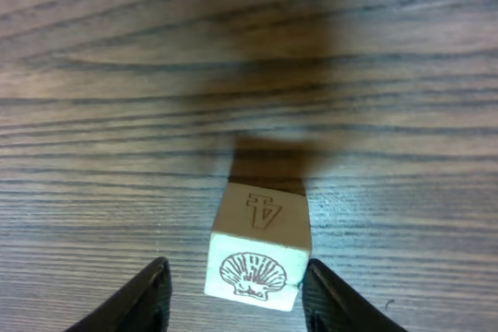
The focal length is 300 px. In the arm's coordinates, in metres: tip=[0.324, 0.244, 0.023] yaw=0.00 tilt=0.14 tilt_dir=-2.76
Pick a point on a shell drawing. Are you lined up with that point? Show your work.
Shell drawing: pixel (251, 271)
Where the gripper would land: (235, 270)
Offset right in the picture ~ 0.005 m
Offset up in the picture ~ 0.000 m
Picture right, in the arm's axes = (cos(yaw), sin(yaw)) = (cos(0.00), sin(0.00)) = (1.000, 0.000)
Picture up, in the arm's axes = (-sin(yaw), cos(yaw)) = (0.000, 1.000)
Move = offset right * picture right + offset up * picture up = 0.005 * (1.000, 0.000) + 0.000 * (0.000, 1.000) = (0.005, 0.000) m
Target = tip + move = (0.324, 0.244) + (0.005, 0.000) = (0.329, 0.244) m
Distance to move = sqrt(0.005**2 + 0.000**2) = 0.005 m
Lined up (within 0.02 m)? 0.005 < 0.02, so yes
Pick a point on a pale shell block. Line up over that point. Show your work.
Pale shell block: pixel (261, 236)
Where the gripper would land: (235, 270)
Offset right in the picture ~ 0.008 m
Offset up in the picture ~ 0.012 m
Picture right, in the arm's axes = (cos(yaw), sin(yaw)) = (cos(0.00), sin(0.00)) = (1.000, 0.000)
Picture up, in the arm's axes = (-sin(yaw), cos(yaw)) = (0.000, 1.000)
Move = offset right * picture right + offset up * picture up = 0.008 * (1.000, 0.000) + 0.012 * (0.000, 1.000) = (0.008, 0.012) m
Target = tip + move = (0.324, 0.244) + (0.008, 0.012) = (0.332, 0.256) m
Distance to move = sqrt(0.008**2 + 0.012**2) = 0.014 m
Lined up before moving (within 0.02 m)? 0.014 < 0.02, so yes
